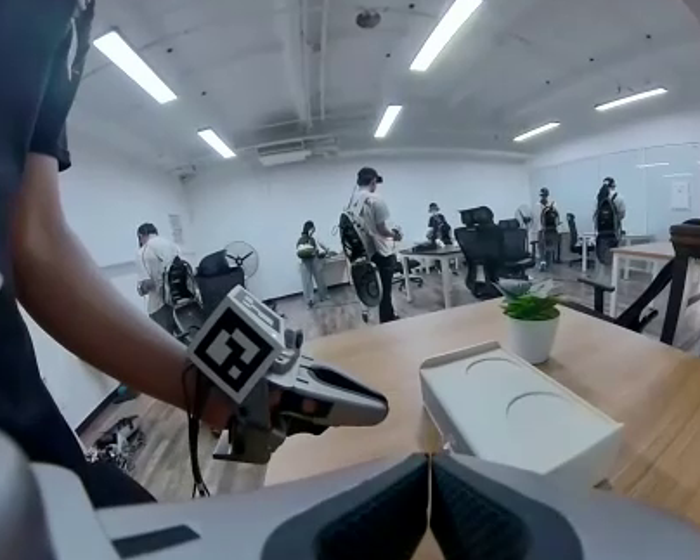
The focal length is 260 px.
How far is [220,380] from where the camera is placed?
0.690ft

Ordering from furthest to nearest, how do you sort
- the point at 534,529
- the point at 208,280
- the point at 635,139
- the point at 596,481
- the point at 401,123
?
the point at 401,123
the point at 635,139
the point at 208,280
the point at 596,481
the point at 534,529

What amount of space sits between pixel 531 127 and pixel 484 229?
497.7 centimetres

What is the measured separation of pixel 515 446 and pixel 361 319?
10.825ft

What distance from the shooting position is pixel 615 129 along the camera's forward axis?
10.103 feet

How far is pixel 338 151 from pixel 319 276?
2562 mm

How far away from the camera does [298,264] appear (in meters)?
5.466

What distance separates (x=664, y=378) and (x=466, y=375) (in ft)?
1.246

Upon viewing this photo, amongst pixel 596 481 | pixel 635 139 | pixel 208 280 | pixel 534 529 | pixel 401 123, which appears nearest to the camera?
pixel 534 529

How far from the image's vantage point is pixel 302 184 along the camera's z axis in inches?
212.15

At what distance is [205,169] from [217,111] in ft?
5.534

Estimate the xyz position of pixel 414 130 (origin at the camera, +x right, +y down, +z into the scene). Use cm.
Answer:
(123.4, -326.6, 530.2)

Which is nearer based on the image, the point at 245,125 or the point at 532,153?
the point at 245,125

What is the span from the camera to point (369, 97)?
4238 mm

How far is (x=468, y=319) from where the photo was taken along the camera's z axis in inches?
27.12

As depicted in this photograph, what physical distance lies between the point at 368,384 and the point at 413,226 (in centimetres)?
531.4

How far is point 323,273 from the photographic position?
5.432 meters

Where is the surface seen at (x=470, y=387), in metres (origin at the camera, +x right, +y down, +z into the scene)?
(0.148, 0.136, 0.287)

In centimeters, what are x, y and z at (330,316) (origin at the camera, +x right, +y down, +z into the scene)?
(-30.5, 53.3, 395.0)

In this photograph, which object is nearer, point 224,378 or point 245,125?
point 224,378

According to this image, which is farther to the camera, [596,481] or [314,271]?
[314,271]

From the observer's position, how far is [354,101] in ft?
14.221

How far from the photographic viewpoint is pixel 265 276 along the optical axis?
5461 millimetres
